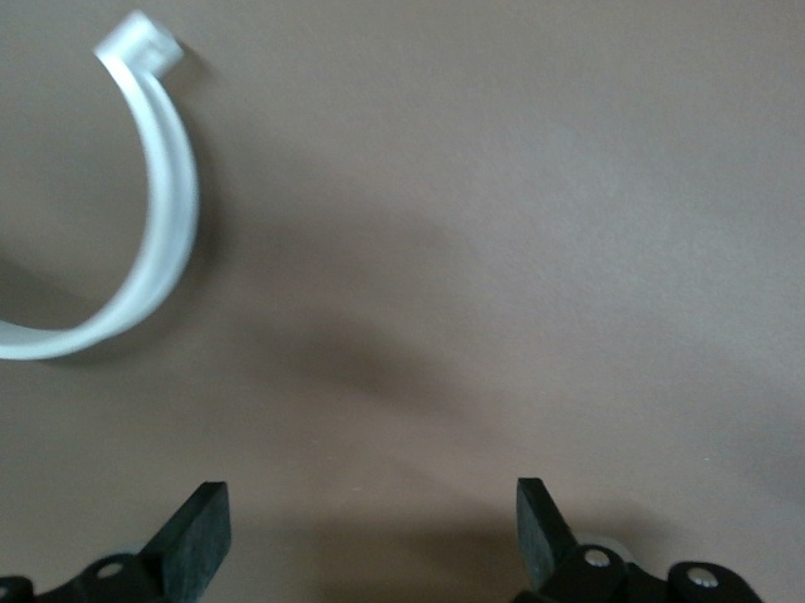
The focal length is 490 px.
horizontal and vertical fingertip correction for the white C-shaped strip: Left 3.9 in, then up 6.4 in.
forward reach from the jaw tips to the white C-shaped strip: 1.8 in.
